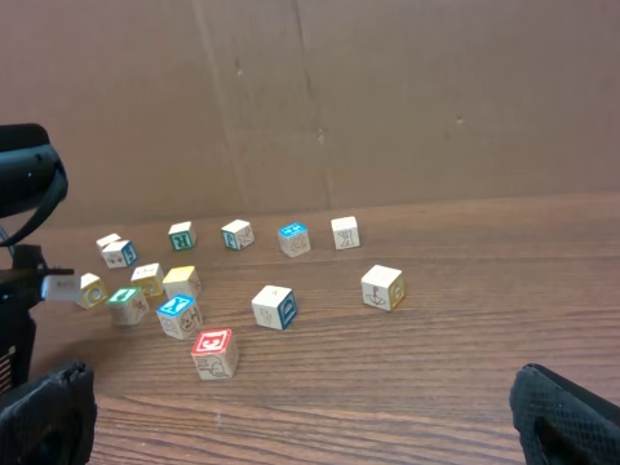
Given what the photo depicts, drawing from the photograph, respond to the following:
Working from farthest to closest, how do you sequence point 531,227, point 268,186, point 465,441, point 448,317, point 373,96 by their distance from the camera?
point 268,186, point 373,96, point 531,227, point 448,317, point 465,441

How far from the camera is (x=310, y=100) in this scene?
58.6 centimetres

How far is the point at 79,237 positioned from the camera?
0.746 meters

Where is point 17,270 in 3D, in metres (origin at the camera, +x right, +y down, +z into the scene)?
(-0.249, 0.033, 0.356)

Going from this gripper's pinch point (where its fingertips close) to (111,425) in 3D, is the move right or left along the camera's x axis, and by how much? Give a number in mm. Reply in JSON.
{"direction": "left", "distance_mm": 160}

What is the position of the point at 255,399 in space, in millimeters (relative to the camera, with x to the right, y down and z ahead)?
(-44, 133, 334)

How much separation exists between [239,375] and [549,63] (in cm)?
49.4

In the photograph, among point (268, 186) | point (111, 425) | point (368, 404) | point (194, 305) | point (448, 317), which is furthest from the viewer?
point (268, 186)

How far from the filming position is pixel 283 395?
1.087ft

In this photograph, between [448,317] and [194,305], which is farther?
[194,305]

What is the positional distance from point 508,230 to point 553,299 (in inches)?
5.43

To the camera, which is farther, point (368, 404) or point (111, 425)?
point (111, 425)

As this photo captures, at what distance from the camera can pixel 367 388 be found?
322mm

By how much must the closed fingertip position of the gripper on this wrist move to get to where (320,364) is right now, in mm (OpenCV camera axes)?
(9, 77, 260)

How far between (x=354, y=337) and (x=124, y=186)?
21.87 inches

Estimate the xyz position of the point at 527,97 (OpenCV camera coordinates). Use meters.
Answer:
(0.272, -0.168, 0.517)

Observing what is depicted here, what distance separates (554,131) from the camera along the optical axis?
0.526m

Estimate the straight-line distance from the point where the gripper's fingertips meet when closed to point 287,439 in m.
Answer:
0.230

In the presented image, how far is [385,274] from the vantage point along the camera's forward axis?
1.326ft

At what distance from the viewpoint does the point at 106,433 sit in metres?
0.330

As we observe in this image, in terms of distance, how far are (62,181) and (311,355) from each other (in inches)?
9.89

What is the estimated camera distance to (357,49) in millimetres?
541

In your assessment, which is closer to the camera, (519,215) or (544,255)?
(544,255)

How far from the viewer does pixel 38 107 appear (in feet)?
2.380

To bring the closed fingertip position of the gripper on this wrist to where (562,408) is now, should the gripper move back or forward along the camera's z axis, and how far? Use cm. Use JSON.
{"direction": "back", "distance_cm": 1.8}

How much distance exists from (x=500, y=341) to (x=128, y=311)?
372mm

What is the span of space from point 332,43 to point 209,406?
45.3 centimetres
